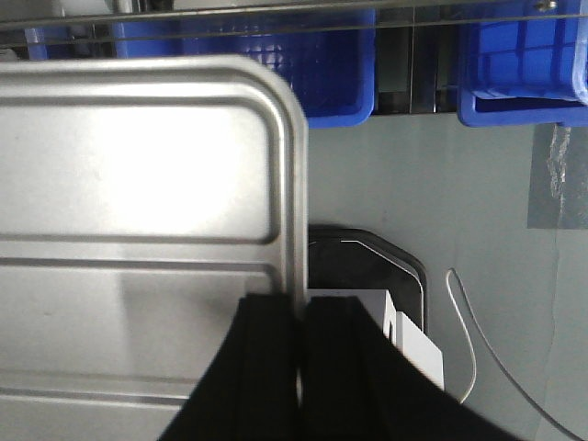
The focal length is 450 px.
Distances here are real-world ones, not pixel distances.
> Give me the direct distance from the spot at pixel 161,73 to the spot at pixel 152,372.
Approx. 99 millimetres
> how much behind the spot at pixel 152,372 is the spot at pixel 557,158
Approx. 760 millimetres
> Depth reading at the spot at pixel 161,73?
Approx. 123 millimetres
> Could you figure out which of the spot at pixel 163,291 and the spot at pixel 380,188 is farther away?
The spot at pixel 380,188
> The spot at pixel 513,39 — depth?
Approx. 480 millimetres
